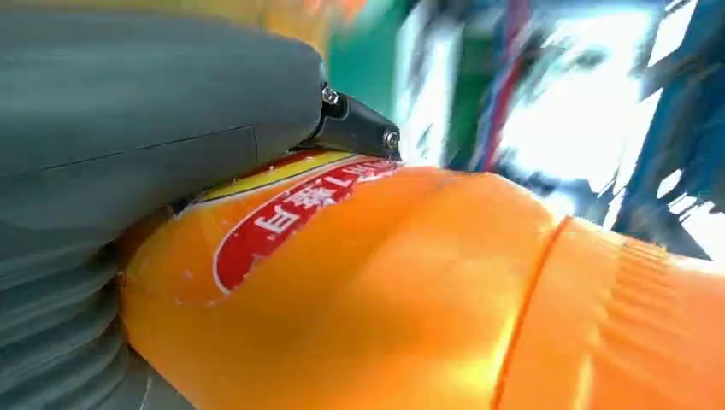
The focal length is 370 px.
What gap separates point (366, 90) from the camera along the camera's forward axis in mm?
616

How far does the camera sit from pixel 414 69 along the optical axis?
788 millimetres

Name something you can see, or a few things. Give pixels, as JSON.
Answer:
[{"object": "bottle", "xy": [411, 300]}]

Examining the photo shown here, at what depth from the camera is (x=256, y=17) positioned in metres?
0.369
